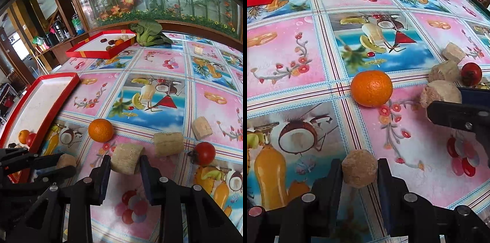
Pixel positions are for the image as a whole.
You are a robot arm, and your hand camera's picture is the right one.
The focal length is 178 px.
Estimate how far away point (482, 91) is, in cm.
12.3
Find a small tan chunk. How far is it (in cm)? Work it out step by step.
Pixel: (358, 170)
Opposite edges: (357, 149), (363, 187)
Size in pixels = √((363 − 357)² + (187 − 149)²) = 38 px
Actual size ≈ 2.5 cm
Distance = focal length × actual size ÷ size in pixels = 178 × 2.5 ÷ 38 = 11.7 cm
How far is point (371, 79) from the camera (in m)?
0.14
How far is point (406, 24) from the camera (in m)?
0.24
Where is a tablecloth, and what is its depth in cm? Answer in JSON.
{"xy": [298, 55], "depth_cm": 18.5}
